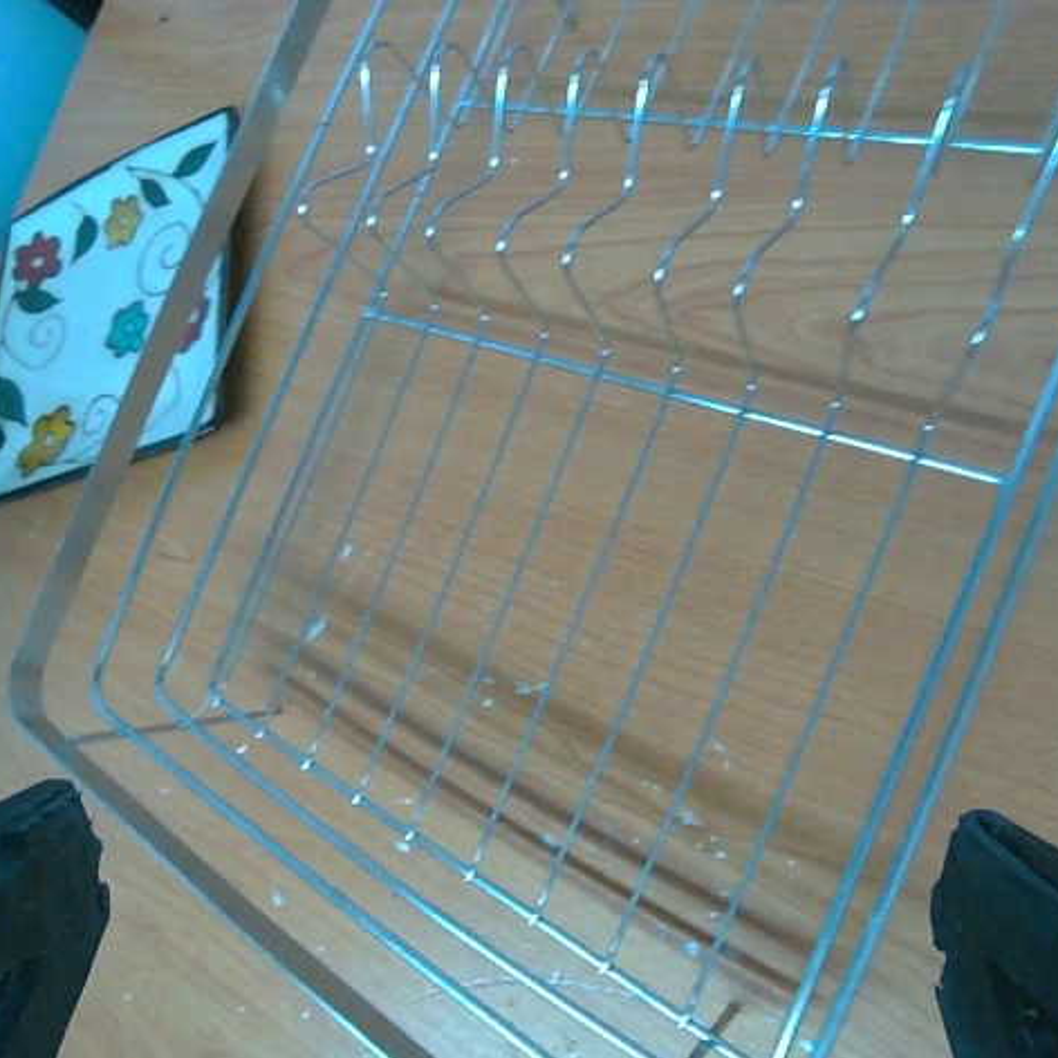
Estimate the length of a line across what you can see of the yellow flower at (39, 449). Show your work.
Real size ≈ 5.2 cm
Edge pixels: (23, 476), (67, 406)
Size in the image = √((67 - 23)² + (476 - 406)²) = 83 px
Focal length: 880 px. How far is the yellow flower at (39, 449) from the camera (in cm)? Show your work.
Distance from the camera = focal length · real size / size in the image = 880 · 5.2 / 83 = 55.1 cm
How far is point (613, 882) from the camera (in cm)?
32.0
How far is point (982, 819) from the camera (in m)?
0.09
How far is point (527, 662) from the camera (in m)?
0.36
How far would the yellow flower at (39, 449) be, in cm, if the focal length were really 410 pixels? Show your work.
Distance from the camera = focal length · real size / size in the image = 410 · 5.2 / 83 = 25.7 cm
